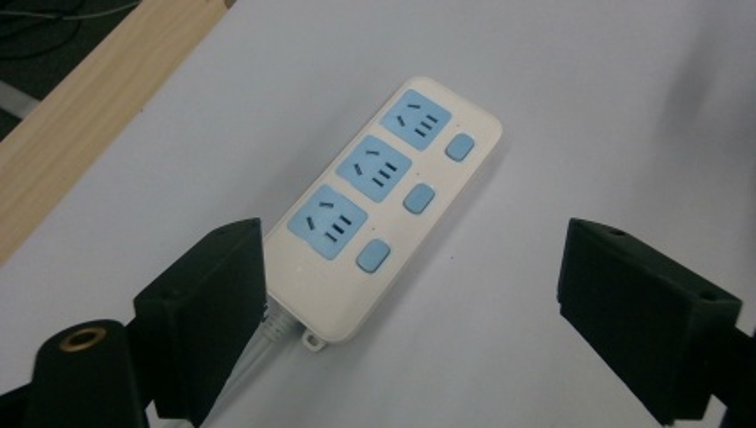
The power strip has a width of 69mm.
